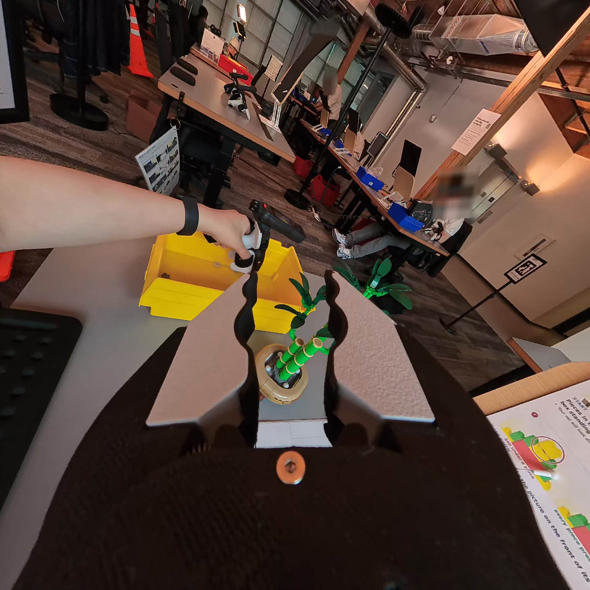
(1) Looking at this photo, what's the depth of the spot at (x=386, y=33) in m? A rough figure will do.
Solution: 2.3m
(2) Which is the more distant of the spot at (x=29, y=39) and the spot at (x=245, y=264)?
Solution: the spot at (x=29, y=39)
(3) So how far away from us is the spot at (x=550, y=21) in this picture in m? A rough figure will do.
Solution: 2.1m
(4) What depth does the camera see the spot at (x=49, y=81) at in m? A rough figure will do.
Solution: 2.2m
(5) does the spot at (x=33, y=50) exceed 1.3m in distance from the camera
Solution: yep
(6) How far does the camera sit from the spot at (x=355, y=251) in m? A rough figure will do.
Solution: 2.7m
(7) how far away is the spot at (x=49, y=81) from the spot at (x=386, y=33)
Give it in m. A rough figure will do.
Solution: 3.1m
